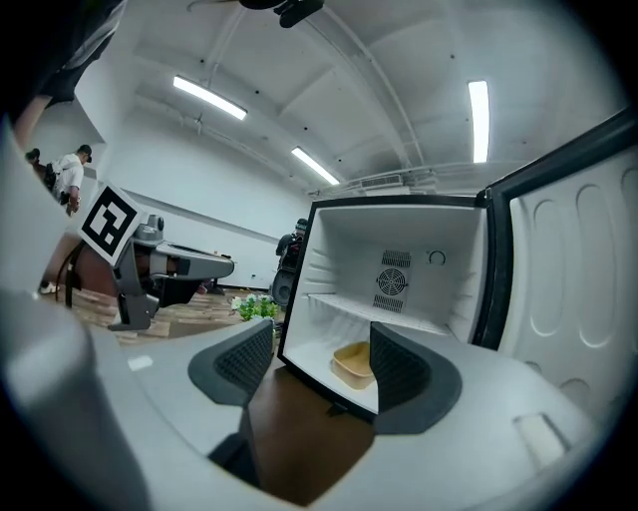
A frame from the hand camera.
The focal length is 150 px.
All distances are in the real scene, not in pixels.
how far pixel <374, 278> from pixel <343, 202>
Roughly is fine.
It comes to 27 cm.

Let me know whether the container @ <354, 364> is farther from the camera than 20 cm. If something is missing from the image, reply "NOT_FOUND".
Yes.

